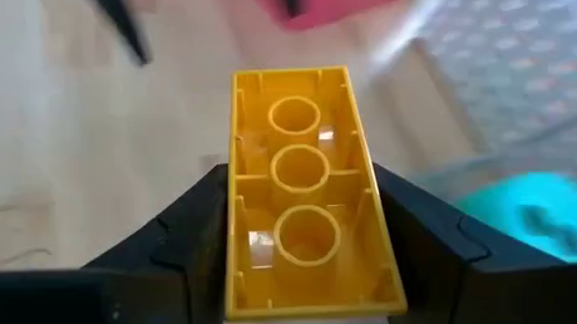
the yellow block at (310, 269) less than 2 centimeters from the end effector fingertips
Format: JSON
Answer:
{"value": false}
